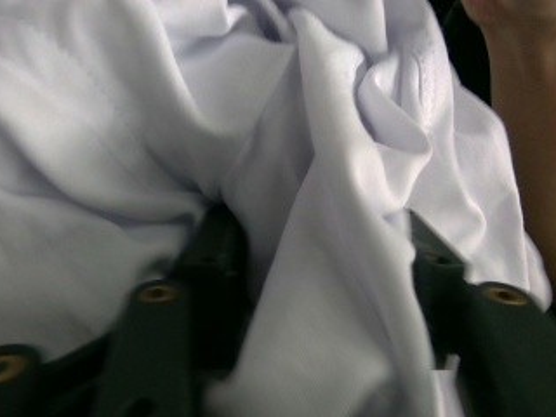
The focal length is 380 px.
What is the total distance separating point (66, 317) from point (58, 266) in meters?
0.012

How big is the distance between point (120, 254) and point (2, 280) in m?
0.026

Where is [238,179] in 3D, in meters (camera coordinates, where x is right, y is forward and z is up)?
(-0.009, 0.086, 0.007)

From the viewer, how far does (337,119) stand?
3.03 inches

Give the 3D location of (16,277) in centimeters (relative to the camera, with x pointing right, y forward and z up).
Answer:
(-5.9, 8.4, -1.6)

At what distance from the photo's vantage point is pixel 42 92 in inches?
3.26

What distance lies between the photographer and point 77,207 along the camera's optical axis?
0.087 meters

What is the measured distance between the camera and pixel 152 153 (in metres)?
0.089

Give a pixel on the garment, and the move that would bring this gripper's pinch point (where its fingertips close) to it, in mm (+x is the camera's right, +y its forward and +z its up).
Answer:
(80, 131), offset (-55, -27, 24)

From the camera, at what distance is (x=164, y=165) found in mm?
90

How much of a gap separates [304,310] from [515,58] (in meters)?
0.228

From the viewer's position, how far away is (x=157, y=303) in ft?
0.222

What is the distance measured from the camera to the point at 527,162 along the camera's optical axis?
26.3 centimetres

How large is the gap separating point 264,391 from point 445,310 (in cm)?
3.8

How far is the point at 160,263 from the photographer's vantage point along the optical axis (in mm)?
91
